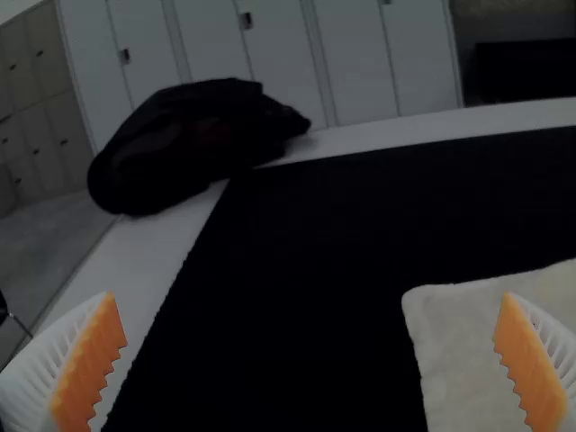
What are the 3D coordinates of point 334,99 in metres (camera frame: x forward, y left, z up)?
(3.424, -0.143, 0.888)

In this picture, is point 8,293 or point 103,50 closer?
point 8,293

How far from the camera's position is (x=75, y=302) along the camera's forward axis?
1.956 feet

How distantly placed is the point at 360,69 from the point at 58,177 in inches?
106.36

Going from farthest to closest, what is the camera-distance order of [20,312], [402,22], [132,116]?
[402,22]
[20,312]
[132,116]

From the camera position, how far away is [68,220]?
11.070 feet

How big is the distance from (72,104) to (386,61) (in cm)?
248.2

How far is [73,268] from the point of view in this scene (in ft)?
8.480

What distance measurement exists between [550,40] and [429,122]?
3.264 meters

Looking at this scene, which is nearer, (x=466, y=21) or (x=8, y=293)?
(x=8, y=293)

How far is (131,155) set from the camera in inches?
30.65

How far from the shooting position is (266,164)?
955 millimetres

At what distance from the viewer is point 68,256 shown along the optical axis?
276.3 cm

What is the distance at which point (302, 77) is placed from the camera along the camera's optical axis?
132.08 inches

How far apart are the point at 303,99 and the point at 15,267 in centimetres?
237.6

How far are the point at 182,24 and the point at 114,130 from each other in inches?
40.32

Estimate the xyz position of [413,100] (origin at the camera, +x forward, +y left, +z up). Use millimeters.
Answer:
(3392, -709, 890)

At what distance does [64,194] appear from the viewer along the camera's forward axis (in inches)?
153.28

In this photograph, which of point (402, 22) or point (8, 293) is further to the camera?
point (402, 22)

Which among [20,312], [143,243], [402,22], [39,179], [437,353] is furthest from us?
[39,179]

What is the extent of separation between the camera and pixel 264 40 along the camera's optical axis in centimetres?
322.7

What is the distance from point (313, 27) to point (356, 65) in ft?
1.331

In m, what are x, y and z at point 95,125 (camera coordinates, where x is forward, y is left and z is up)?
(3.563, 1.754, 0.799)
